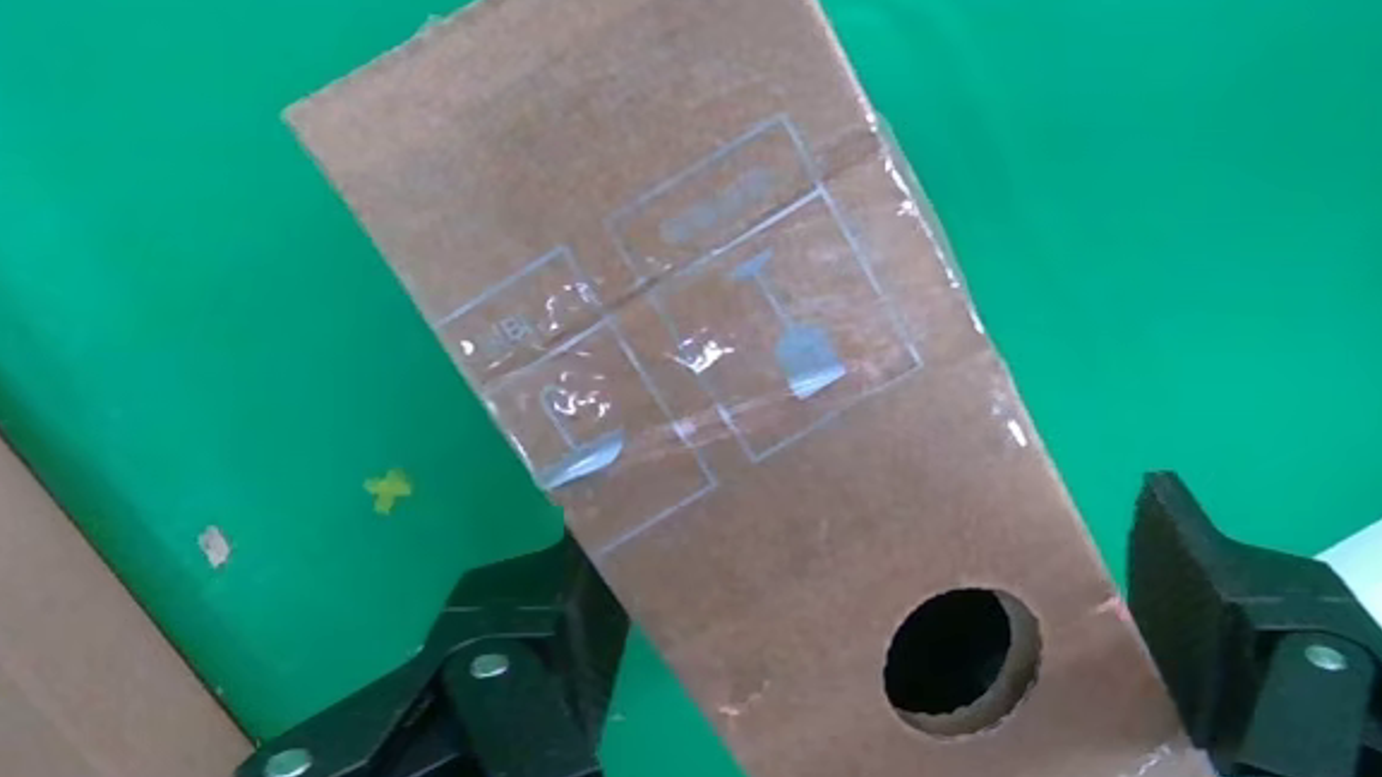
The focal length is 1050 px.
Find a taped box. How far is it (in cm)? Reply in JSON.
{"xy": [860, 557], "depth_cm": 12.9}
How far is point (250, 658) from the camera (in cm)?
36.7
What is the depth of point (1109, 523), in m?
0.396
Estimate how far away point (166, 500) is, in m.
0.344
